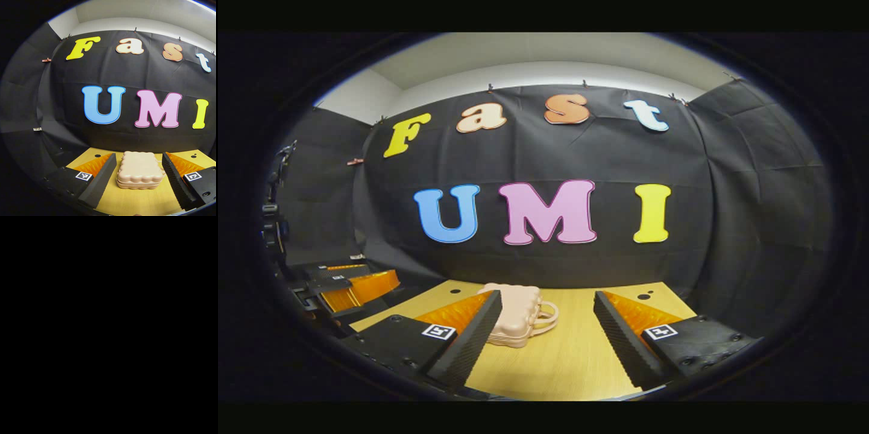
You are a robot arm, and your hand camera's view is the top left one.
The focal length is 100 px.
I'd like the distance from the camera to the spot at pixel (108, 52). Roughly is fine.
68 centimeters

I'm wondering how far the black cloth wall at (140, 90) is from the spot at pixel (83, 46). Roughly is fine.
73 centimeters

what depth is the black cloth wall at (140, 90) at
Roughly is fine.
65 centimeters

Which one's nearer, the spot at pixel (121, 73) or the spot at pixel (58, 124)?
the spot at pixel (121, 73)

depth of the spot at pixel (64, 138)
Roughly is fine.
80 centimeters

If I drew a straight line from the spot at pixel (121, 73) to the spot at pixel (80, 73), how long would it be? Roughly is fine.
34 centimeters

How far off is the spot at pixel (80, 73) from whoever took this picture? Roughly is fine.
73 centimeters

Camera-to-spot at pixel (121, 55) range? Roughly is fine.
68 centimeters

